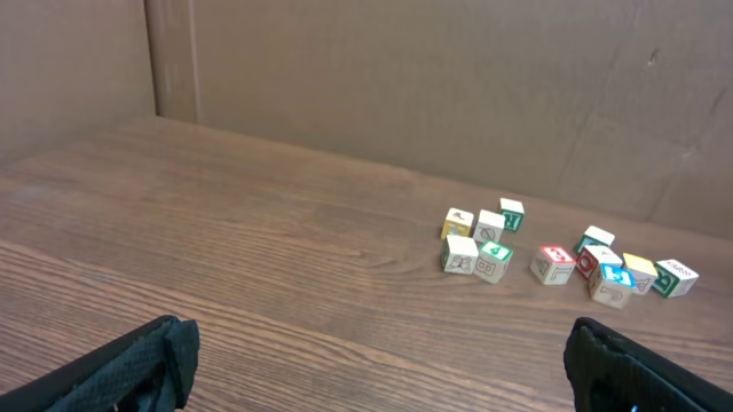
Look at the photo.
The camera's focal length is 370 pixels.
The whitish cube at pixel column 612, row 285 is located 38.1cm from the end effector's fingertips.
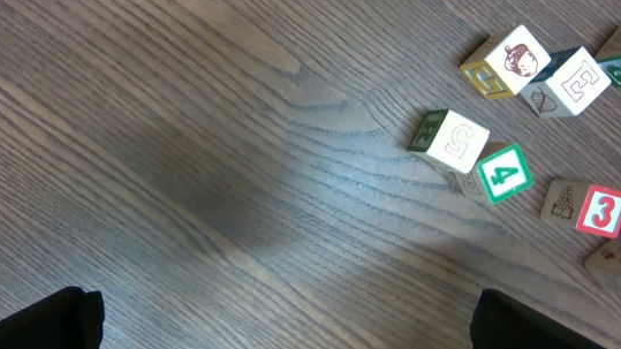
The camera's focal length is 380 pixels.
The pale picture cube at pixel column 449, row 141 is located 17.8cm from the end effector's fingertips.
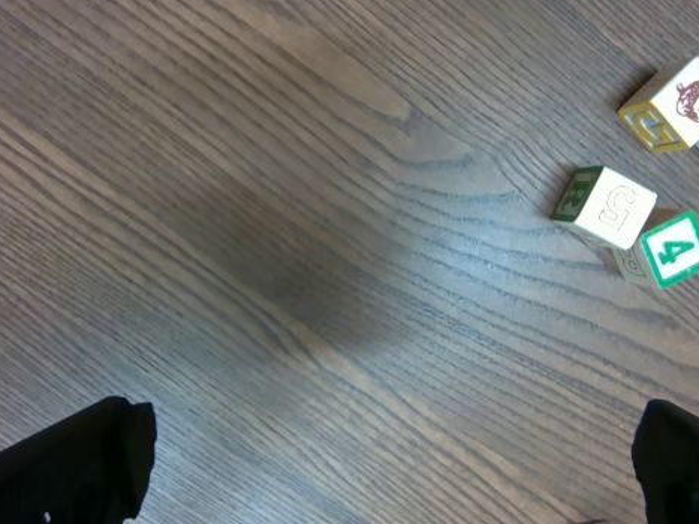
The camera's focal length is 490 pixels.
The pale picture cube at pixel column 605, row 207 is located 17.8cm from the end effector's fingertips.
